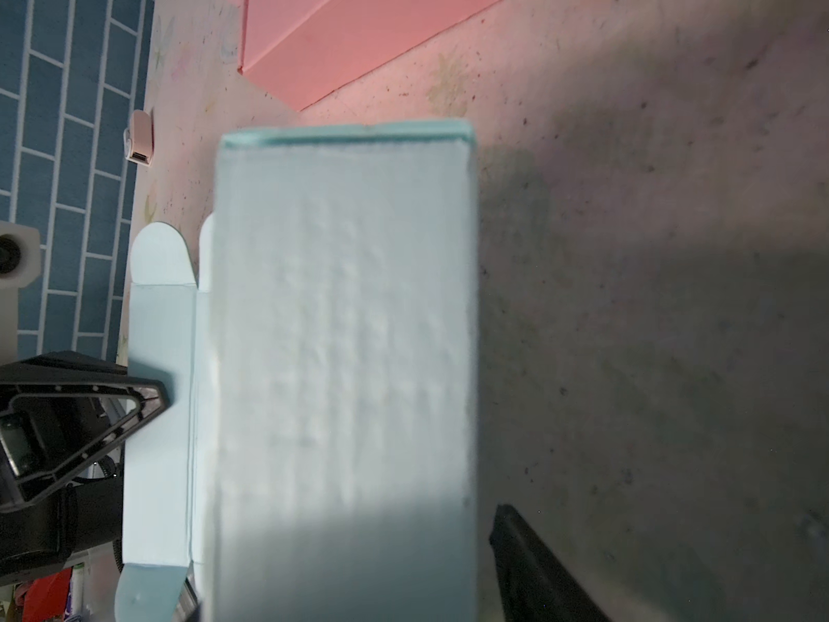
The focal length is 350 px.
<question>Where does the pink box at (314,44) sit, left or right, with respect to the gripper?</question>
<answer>Left, no doubt.</answer>
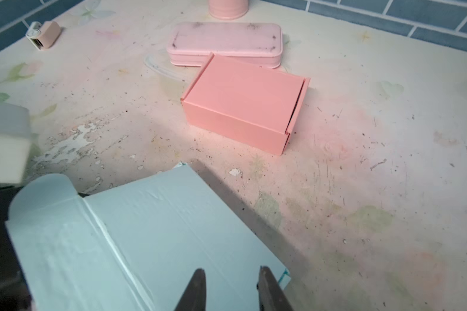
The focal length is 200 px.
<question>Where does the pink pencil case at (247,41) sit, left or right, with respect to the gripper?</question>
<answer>Right, no doubt.</answer>
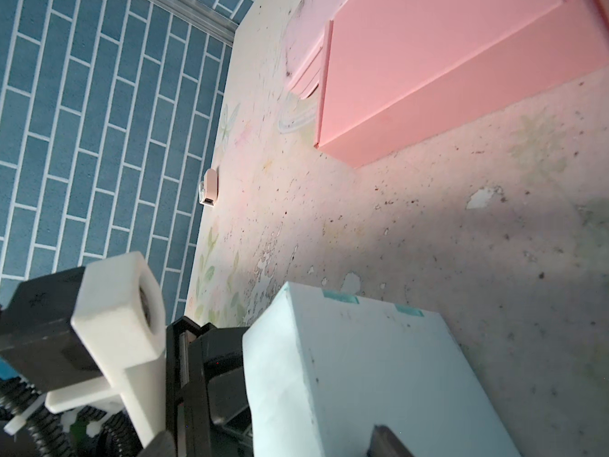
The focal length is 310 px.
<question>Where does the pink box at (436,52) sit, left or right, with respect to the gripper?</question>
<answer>Right, no doubt.</answer>
